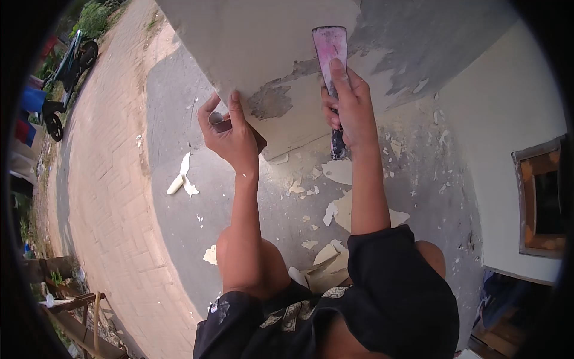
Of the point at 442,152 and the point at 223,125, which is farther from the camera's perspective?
the point at 442,152

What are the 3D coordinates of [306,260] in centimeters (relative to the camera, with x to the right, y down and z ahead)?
(5.1, 28.7, 61.5)

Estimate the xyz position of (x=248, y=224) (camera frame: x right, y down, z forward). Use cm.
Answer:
(-6.8, 6.8, 27.4)

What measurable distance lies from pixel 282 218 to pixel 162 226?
0.58 m

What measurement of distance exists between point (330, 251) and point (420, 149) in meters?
0.54

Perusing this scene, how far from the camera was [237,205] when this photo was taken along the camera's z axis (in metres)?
0.27

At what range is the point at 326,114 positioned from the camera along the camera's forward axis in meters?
0.23

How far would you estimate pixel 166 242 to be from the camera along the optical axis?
2.221ft

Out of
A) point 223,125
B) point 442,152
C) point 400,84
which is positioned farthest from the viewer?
point 442,152

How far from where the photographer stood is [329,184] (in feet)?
2.08

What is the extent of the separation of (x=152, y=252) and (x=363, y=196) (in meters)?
1.02

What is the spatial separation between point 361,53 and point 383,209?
26.5cm

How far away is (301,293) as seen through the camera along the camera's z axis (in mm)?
449

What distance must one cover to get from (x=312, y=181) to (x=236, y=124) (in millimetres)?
443

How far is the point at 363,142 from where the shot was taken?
0.22 m

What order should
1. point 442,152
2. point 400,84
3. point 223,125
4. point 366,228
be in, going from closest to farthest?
point 223,125 → point 366,228 → point 400,84 → point 442,152

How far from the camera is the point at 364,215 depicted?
0.29m

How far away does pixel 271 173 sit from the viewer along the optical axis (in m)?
0.65

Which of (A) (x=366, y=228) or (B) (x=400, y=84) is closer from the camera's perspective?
(A) (x=366, y=228)

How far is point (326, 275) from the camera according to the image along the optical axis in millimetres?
586

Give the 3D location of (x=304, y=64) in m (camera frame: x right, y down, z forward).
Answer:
(0.017, -0.162, 0.219)

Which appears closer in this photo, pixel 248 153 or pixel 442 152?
pixel 248 153

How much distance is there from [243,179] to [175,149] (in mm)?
722
